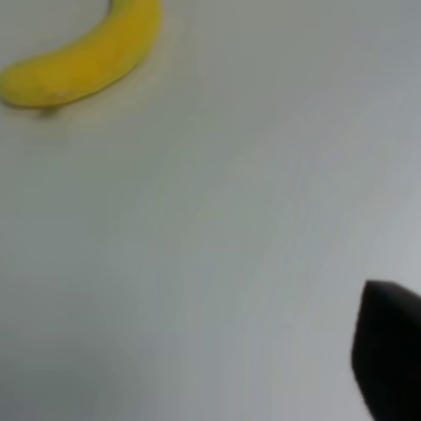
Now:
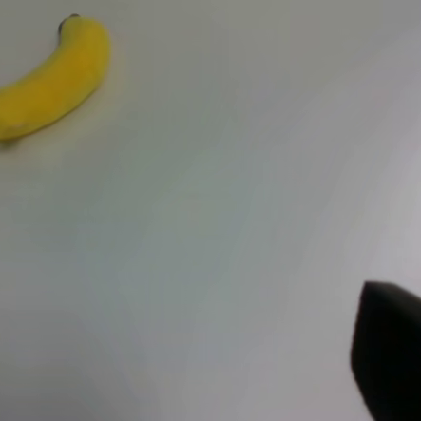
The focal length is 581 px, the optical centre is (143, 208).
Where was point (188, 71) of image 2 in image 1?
[241, 49]
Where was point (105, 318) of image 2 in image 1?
[135, 299]
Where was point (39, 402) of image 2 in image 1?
[63, 377]
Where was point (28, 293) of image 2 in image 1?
[60, 266]
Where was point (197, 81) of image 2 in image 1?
[249, 60]
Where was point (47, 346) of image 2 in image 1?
[74, 321]
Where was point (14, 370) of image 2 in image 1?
[41, 342]
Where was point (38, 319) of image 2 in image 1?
[68, 294]
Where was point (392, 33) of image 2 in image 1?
out of view
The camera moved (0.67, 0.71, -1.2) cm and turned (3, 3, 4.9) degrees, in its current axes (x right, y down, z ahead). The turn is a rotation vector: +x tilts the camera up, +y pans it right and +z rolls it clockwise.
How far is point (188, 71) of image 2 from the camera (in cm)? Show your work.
In image 1: (241, 49)
Lens distortion: small
Without the rotation = (241, 49) rotated by (-3, -3, -4.9) degrees = (197, 76)
Parallax in x = 197 - 188 = 9 px, too small to triangulate
Depth ~ 53.3 cm
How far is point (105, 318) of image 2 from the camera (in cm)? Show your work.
In image 1: (135, 299)
Lens distortion: small
Without the rotation = (135, 299) rotated by (-3, -3, -4.9) degrees = (114, 332)
Parallax in y = 332 - 318 = 14 px
Pixels from centre = 332 - 208 = 124 px
Depth = (focal length * move down - pixels from centre * move ahead) / parallax = (581 * 0.71 - 124 * (-1.2)) / 14 = (412.51 - (-148.8)) / 14 = 561.31 / 14 = 40.1 cm
